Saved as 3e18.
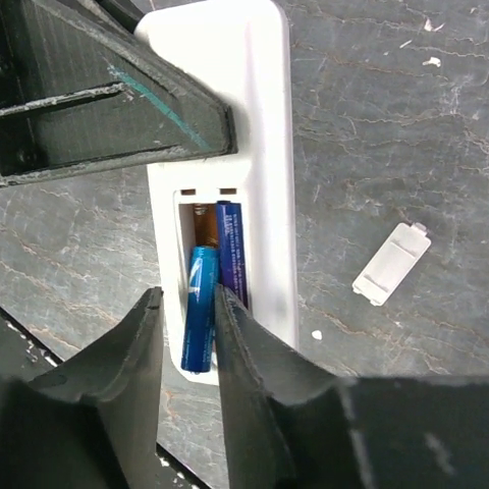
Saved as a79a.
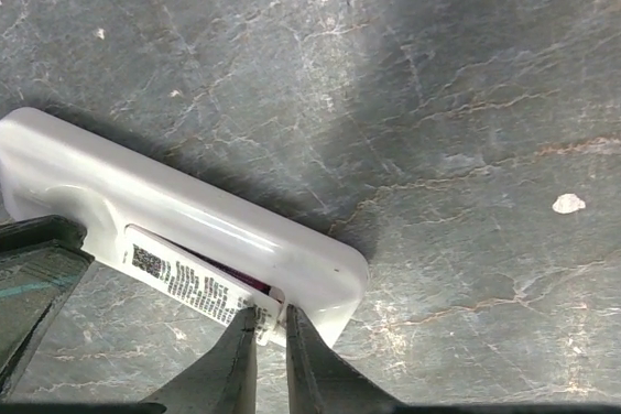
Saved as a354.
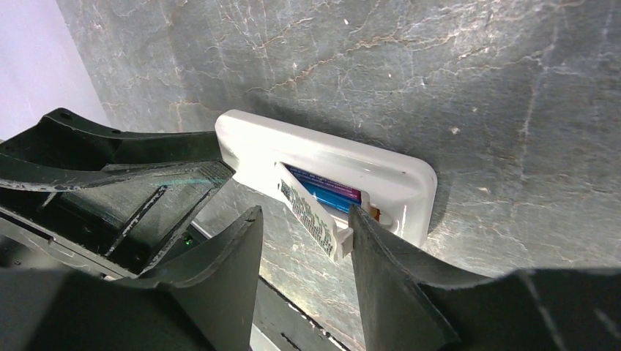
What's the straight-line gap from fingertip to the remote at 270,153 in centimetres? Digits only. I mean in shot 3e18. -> 5.4
